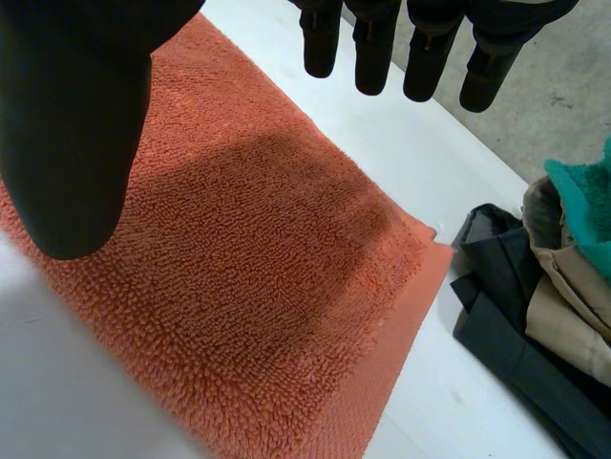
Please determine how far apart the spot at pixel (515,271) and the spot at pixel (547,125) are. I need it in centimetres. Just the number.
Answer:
43.2
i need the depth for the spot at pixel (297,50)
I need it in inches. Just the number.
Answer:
14.6
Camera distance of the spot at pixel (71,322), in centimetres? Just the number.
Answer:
11.5
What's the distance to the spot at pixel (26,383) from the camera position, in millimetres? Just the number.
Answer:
100
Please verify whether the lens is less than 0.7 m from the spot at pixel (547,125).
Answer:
yes
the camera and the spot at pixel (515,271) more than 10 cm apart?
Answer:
yes
